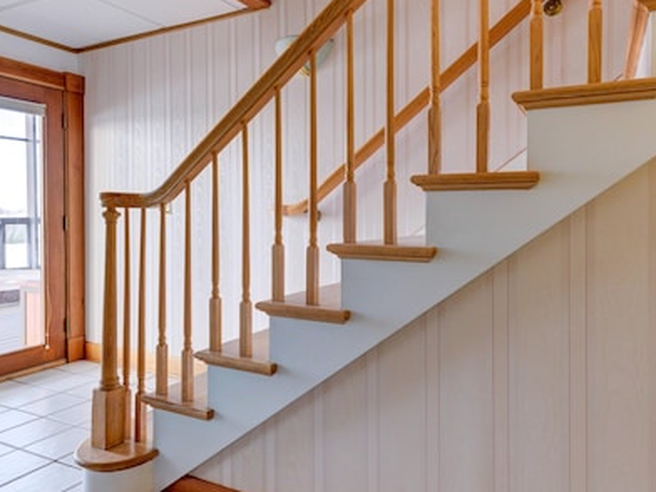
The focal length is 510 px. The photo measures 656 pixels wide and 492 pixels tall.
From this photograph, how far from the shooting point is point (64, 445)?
2.56 m

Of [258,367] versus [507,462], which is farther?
[258,367]

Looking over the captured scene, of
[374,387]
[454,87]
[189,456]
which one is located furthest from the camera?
[454,87]

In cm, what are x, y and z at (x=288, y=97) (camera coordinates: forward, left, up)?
(303, 23, 87)

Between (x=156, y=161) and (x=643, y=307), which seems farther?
(x=156, y=161)

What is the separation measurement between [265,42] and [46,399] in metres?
2.57

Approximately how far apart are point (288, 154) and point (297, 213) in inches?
14.1

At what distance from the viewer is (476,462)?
1.43 metres

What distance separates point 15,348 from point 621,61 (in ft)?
13.4

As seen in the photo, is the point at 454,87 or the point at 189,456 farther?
the point at 454,87

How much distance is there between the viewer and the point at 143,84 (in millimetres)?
3643

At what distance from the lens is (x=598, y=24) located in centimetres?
119

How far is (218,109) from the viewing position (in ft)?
10.9

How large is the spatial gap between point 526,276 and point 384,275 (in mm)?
389

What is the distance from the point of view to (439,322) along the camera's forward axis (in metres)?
1.47

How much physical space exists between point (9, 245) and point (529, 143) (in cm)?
362

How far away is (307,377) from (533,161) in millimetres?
930

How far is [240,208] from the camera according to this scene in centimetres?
324

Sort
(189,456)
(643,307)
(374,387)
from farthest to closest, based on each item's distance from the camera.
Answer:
(189,456), (374,387), (643,307)

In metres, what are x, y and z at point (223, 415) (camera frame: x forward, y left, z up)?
(1.82, 0.37, -0.60)

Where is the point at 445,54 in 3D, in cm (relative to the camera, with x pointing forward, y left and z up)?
(253, -59, 95)

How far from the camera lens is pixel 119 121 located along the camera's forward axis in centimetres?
378

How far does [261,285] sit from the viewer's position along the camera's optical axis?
3135 mm
